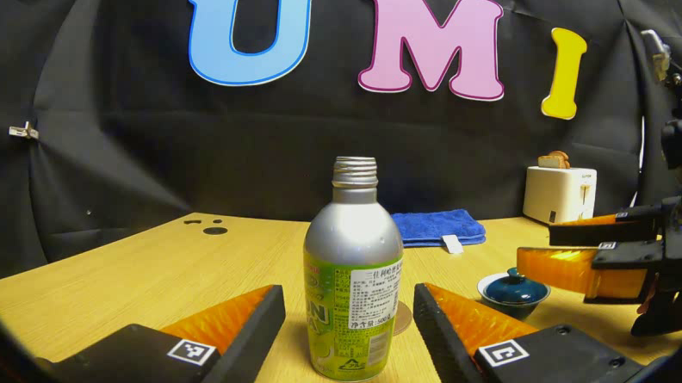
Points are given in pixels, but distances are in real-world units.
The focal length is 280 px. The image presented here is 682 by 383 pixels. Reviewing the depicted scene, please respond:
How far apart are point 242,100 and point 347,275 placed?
48.8 centimetres

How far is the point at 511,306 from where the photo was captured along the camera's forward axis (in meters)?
0.20

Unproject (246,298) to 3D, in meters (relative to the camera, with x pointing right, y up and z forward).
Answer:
(-0.049, -0.065, 0.130)

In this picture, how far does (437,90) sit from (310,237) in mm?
496

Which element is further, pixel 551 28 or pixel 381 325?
pixel 551 28

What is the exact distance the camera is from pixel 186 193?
0.59m

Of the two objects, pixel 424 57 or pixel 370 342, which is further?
pixel 424 57

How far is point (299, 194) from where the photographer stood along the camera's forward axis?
1.965 ft

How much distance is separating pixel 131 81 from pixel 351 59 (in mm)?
529

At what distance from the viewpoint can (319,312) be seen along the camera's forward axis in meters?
0.16

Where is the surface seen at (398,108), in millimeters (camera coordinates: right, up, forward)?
(117, 192, 529)

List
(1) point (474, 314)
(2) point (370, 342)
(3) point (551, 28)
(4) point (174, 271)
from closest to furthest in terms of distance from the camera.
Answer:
(1) point (474, 314) < (2) point (370, 342) < (4) point (174, 271) < (3) point (551, 28)

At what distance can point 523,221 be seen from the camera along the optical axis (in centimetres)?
60.0

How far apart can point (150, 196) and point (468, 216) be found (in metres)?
0.78

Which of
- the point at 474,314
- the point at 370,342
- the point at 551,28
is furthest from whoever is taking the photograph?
the point at 551,28

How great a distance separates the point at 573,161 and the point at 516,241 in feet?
1.21

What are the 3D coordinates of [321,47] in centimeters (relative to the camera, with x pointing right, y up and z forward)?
(-4.1, 31.8, 47.1)

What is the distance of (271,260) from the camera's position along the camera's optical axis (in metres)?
0.42

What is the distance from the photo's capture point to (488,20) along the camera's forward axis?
0.45 m

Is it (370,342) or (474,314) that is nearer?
(474,314)

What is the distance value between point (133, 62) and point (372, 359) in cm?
76.1

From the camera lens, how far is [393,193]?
1.979ft

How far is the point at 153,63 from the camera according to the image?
45.7 cm
